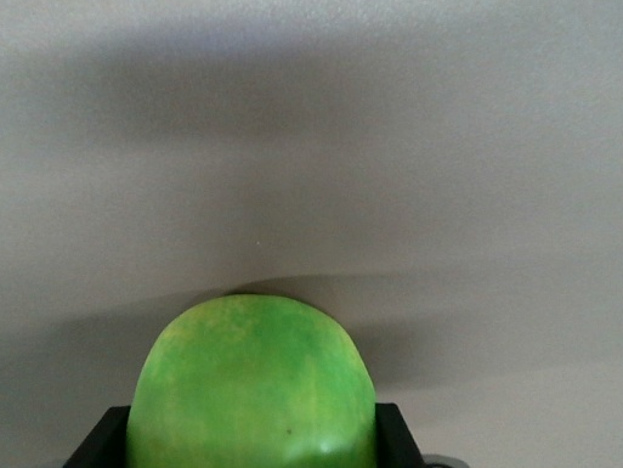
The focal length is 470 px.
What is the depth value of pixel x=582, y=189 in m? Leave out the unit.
0.154
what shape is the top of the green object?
rounded, like a dome
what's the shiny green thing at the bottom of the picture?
looks like a green apple
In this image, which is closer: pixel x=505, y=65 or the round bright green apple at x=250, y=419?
round bright green apple at x=250, y=419
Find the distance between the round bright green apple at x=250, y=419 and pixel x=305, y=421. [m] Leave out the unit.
0.014
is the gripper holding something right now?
yes, there's something held between its fingers.
